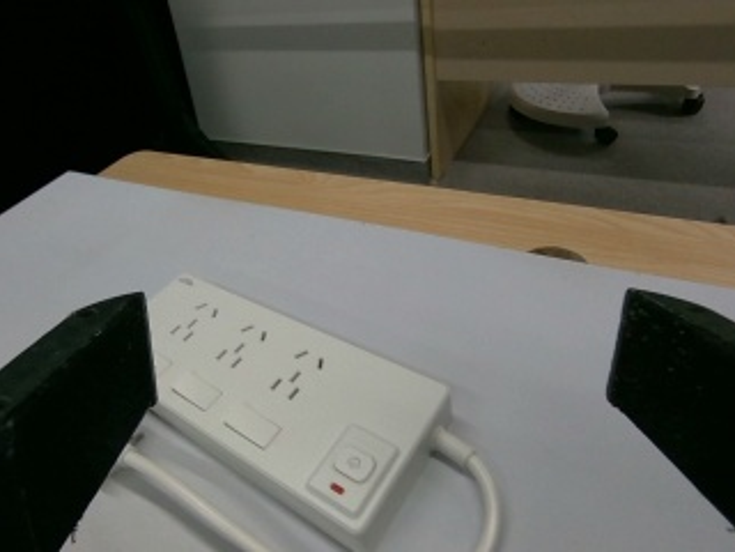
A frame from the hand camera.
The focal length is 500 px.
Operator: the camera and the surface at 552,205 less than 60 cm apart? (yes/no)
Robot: Yes
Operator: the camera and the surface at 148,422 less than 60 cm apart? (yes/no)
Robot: Yes
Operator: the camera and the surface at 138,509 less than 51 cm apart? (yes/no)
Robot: Yes
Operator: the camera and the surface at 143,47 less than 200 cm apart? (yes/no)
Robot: Yes
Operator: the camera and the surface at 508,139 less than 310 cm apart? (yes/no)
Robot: Yes
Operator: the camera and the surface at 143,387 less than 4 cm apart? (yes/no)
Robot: No
